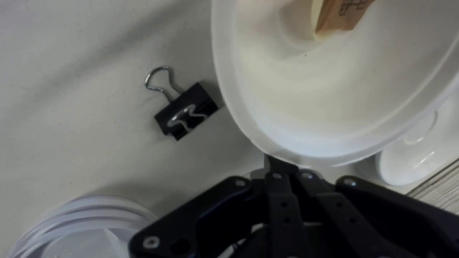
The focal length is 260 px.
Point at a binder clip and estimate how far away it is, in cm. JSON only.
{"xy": [188, 109], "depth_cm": 12.4}
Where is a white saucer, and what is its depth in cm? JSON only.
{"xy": [424, 149], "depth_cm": 25.6}
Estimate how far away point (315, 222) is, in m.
0.101
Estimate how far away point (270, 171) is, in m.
0.135
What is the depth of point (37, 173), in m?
0.144
